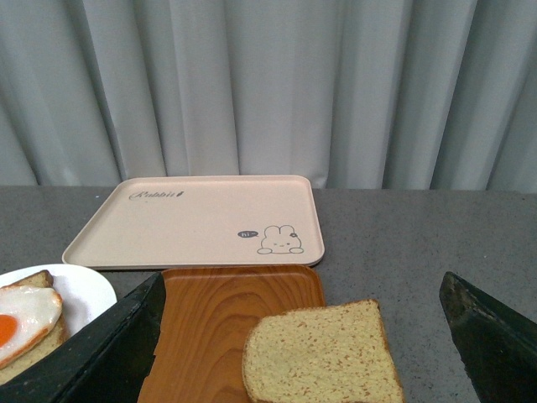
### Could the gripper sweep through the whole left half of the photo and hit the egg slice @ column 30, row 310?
Yes

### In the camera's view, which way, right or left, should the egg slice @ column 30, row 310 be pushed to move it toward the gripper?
Right

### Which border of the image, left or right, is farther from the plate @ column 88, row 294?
Right

